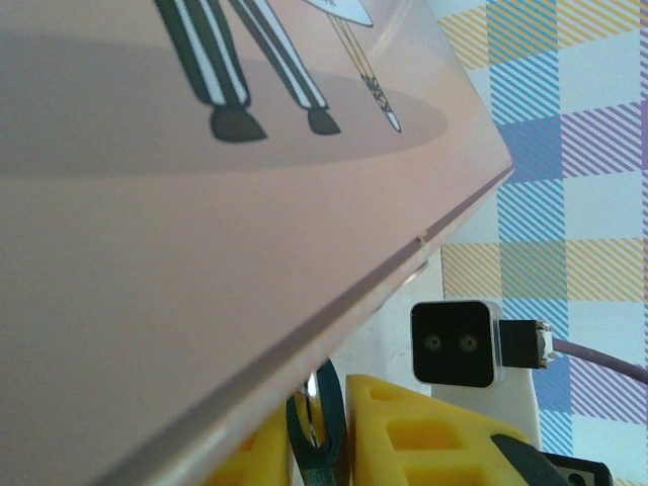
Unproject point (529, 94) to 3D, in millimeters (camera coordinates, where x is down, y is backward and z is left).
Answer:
(-215, -565, -303)

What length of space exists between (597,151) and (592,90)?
81 mm

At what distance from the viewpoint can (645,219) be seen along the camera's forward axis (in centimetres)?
51.6

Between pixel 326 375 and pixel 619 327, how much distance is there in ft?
2.072

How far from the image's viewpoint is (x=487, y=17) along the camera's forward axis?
0.579 m

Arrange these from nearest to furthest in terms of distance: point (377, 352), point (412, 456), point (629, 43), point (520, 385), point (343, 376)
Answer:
point (412, 456) < point (520, 385) < point (343, 376) < point (377, 352) < point (629, 43)

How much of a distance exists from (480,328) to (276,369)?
15.8 centimetres

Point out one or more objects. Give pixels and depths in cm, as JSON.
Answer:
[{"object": "padlock", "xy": [334, 409], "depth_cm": 7.7}]

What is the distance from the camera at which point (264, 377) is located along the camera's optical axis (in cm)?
5.9

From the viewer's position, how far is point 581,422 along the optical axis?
585 millimetres

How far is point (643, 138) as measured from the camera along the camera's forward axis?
506mm

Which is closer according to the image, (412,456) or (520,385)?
(412,456)

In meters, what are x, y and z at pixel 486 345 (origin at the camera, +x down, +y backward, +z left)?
(0.048, -0.189, -0.080)

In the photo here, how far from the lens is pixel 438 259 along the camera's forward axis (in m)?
0.589

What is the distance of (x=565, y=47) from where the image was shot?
1.757ft

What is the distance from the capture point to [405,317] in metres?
0.461

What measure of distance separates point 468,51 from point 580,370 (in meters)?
0.503

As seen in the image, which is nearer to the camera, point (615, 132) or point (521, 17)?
point (615, 132)
